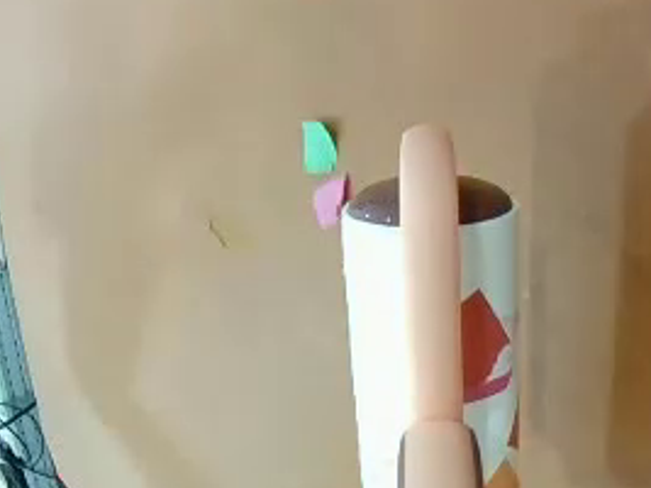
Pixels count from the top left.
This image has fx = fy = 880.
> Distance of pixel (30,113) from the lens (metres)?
0.789 m
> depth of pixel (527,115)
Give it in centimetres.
25.9 cm
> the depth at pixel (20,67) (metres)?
0.795 m
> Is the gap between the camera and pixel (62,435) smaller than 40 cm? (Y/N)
N
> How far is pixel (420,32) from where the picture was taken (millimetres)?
297 mm
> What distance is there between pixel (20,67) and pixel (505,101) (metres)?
0.642 m
